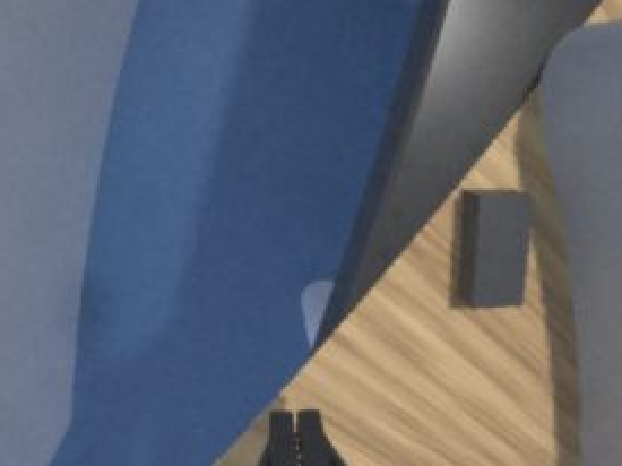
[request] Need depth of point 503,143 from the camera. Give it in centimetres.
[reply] 14.9
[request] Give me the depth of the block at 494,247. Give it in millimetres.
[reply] 143
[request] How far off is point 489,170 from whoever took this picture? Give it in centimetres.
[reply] 15.1
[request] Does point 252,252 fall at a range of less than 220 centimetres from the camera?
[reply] Yes.
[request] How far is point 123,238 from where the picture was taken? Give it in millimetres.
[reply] 965
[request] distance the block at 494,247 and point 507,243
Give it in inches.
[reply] 0.2
